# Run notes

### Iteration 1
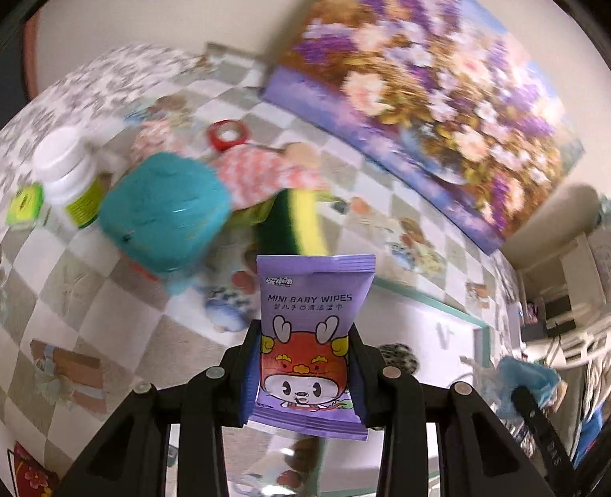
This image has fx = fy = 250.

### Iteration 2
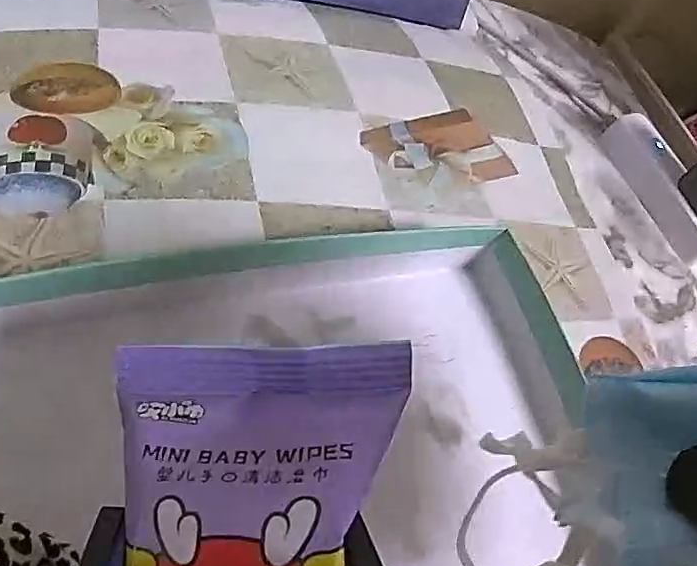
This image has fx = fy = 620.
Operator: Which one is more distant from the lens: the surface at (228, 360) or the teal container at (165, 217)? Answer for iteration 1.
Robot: The teal container at (165, 217).
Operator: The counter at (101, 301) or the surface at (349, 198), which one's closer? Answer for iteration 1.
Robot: The counter at (101, 301).
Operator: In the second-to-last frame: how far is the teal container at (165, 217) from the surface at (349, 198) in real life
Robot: About 253 millimetres.
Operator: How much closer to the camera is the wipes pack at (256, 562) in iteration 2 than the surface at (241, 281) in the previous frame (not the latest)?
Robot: 138 millimetres.
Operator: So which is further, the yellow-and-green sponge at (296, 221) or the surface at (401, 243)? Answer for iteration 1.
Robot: The surface at (401, 243).
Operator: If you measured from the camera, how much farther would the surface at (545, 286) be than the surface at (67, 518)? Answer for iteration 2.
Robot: About 148 millimetres.
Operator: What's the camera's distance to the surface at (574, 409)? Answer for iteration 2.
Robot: About 251 millimetres.
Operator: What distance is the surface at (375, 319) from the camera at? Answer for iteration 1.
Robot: About 261 millimetres.
